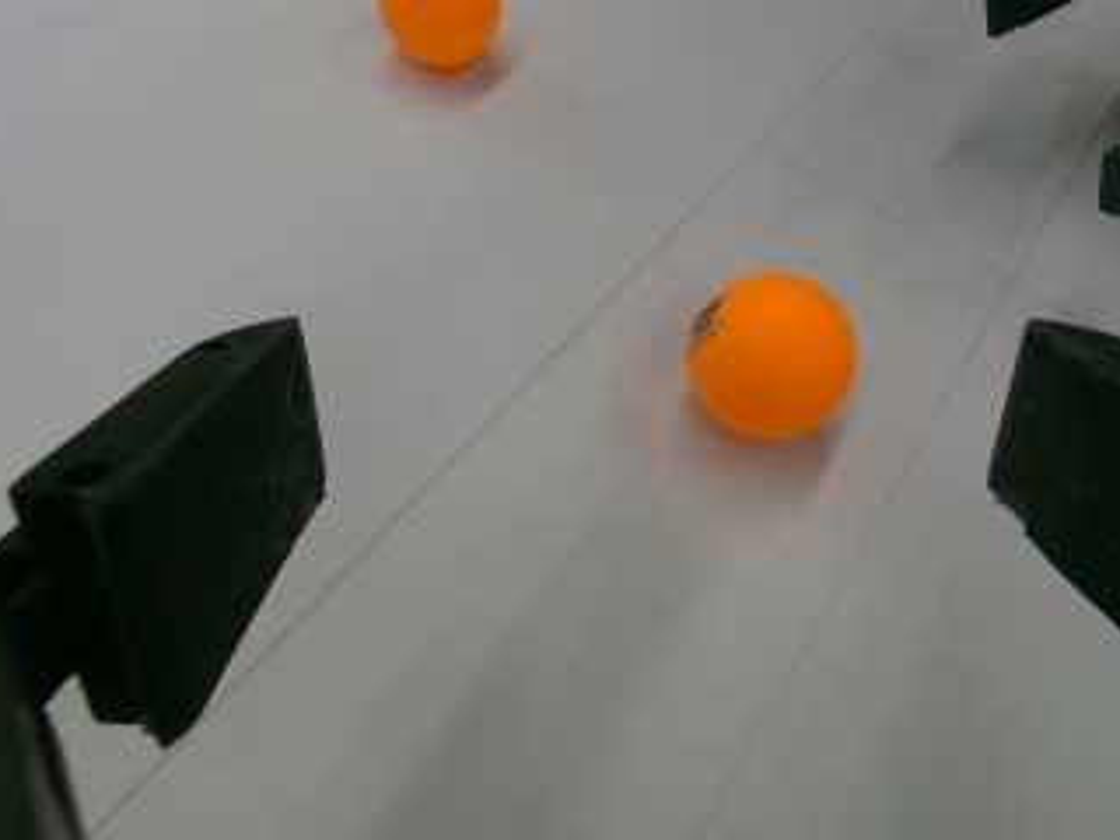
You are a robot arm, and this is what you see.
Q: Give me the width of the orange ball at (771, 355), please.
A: ~38 mm.
